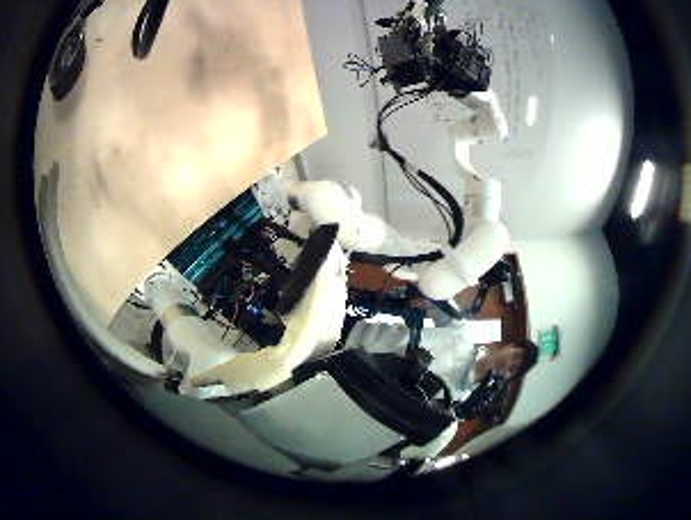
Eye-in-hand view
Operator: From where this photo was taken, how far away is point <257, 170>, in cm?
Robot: 41.8
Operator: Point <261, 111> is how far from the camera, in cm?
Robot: 32.9
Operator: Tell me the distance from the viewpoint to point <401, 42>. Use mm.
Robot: 83
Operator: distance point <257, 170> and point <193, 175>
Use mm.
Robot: 189
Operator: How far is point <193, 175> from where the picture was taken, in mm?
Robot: 274
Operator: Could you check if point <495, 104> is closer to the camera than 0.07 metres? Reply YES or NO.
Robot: NO.
